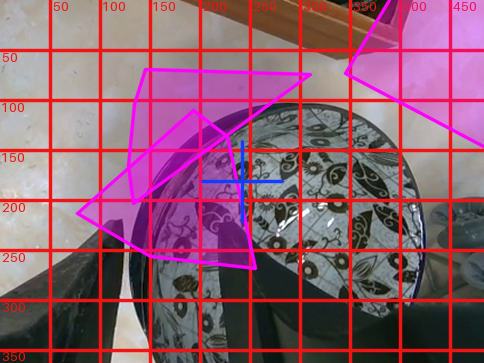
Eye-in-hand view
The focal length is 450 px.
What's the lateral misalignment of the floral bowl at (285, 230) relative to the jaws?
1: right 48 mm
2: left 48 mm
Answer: 1
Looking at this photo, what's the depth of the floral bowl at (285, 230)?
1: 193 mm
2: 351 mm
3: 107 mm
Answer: 1
